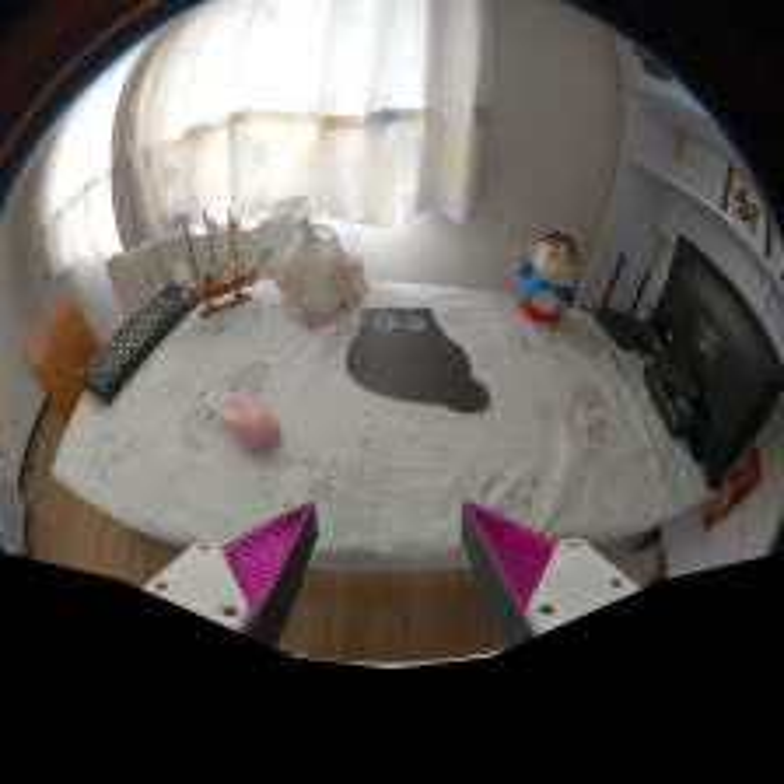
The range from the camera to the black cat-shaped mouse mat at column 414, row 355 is 0.55 m.
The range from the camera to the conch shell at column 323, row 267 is 0.52 m.
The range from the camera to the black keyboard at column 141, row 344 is 0.45 m.
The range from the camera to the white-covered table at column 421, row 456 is 0.42 m.
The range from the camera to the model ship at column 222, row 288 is 0.55 m.
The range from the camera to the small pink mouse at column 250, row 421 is 0.38 m.
